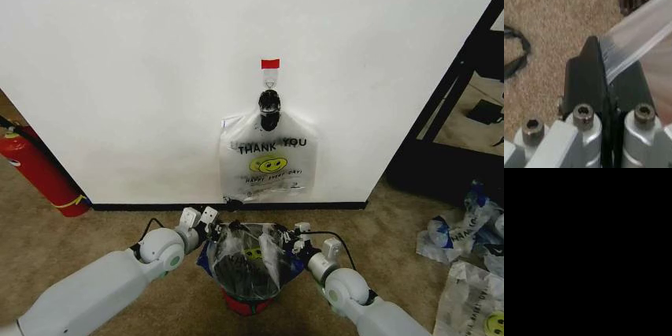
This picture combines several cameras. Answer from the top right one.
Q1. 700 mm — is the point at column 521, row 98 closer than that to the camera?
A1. yes

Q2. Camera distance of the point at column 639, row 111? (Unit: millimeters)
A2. I'd say 94 mm.

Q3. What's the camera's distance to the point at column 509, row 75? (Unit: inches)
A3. Estimated at 13.1 in.

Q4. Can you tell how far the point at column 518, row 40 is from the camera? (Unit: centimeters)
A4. I'd estimate 34.5 cm.

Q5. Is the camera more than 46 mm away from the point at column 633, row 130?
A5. yes

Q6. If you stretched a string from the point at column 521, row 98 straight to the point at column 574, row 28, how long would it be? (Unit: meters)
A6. About 0.107 m, straight-line.

